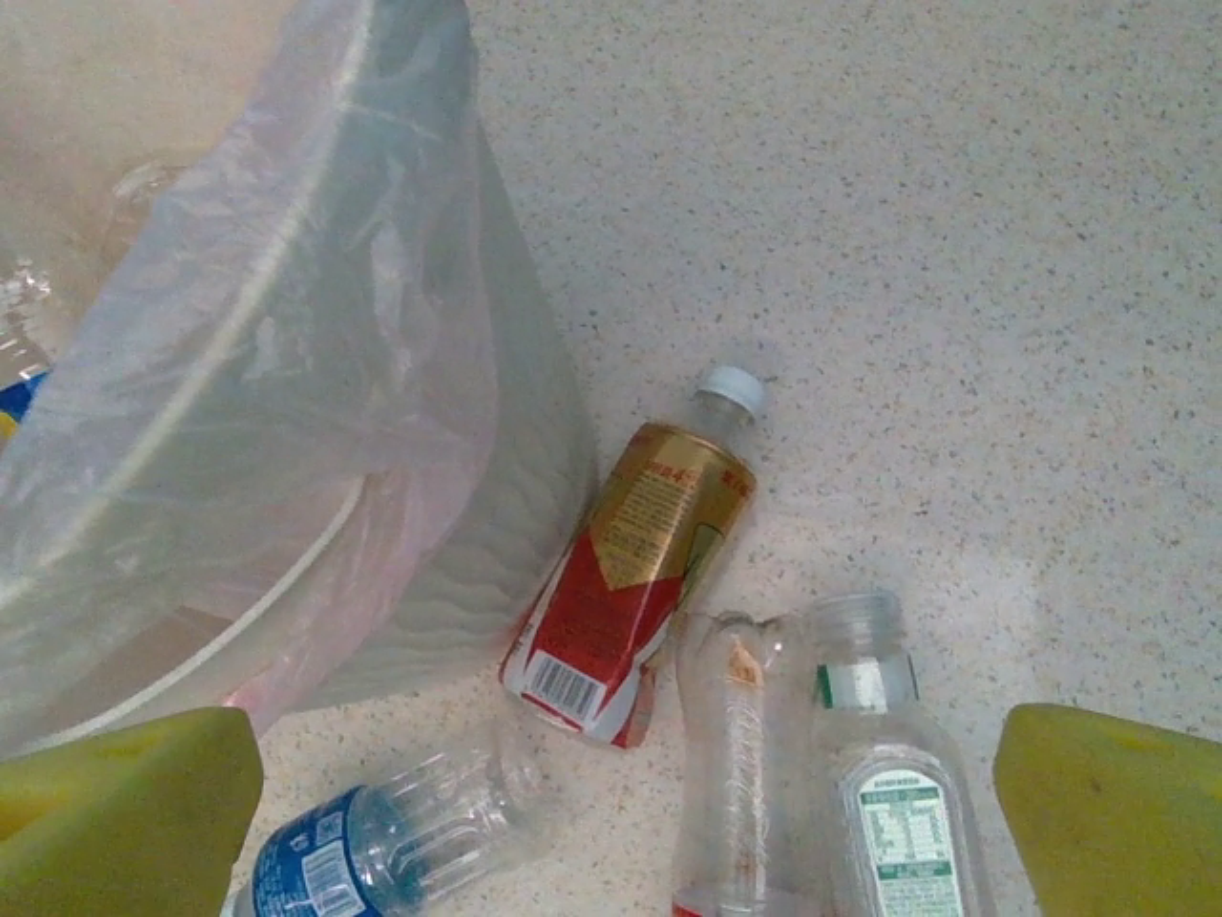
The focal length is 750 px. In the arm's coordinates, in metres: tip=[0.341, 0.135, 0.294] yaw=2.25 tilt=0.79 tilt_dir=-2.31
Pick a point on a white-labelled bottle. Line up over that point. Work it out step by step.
White-labelled bottle: pixel (888, 784)
Where the gripper would land: (708, 723)
Error right in the picture: about 0.069 m
Error up in the picture: about -0.023 m
Picture right, in the arm's axes = (cos(yaw), sin(yaw)) = (cos(2.25), sin(2.25)) = (-0.628, 0.778)
Picture up, in the arm's axes = (-sin(yaw), cos(yaw)) = (-0.778, -0.628)
Move = error right * picture right + error up * picture up = 0.069 * (-0.628, 0.778) + (-0.023) * (-0.778, -0.628) = (-0.025, 0.068) m
Goal = tip + move = (0.341, 0.135) + (-0.025, 0.068) = (0.316, 0.203) m
Length of the move = sqrt((-0.025)^2 + 0.068^2) = 0.072 m
Lined up to begin with (within 0.02 m)? 0.072 >= 0.02, so no
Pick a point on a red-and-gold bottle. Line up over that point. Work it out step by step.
Red-and-gold bottle: pixel (640, 574)
Where the gripper would land: (708, 723)
Error right in the picture: about -0.025 m
Error up in the picture: about 0.060 m
Picture right, in the arm's axes = (cos(yaw), sin(yaw)) = (cos(2.25), sin(2.25)) = (-0.628, 0.778)
Picture up, in the arm's axes = (-sin(yaw), cos(yaw)) = (-0.778, -0.628)
Move = error right * picture right + error up * picture up = -0.025 * (-0.628, 0.778) + 0.060 * (-0.778, -0.628) = (-0.031, -0.057) m
Goal = tip + move = (0.341, 0.135) + (-0.031, -0.057) = (0.310, 0.078) m
Length of the move = sqrt((-0.031)^2 + (-0.057)^2) = 0.065 m
Lined up to begin with (within 0.02 m)? 0.065 >= 0.02, so no
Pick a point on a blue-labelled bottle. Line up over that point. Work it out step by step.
Blue-labelled bottle: pixel (382, 841)
Where the gripper would land: (708, 723)
Error right in the picture: about -0.143 m
Error up in the picture: about -0.049 m
Picture right, in the arm's axes = (cos(yaw), sin(yaw)) = (cos(2.25), sin(2.25)) = (-0.628, 0.778)
Picture up, in the arm's axes = (-sin(yaw), cos(yaw)) = (-0.778, -0.628)
Move = error right * picture right + error up * picture up = -0.143 * (-0.628, 0.778) + (-0.049) * (-0.778, -0.628) = (0.128, -0.080) m
Goal = tip + move = (0.341, 0.135) + (0.128, -0.080) = (0.469, 0.055) m
Length of the move = sqrt(0.128^2 + (-0.080)^2) = 0.151 m
Lined up to begin with (within 0.02 m)? 0.151 >= 0.02, so no
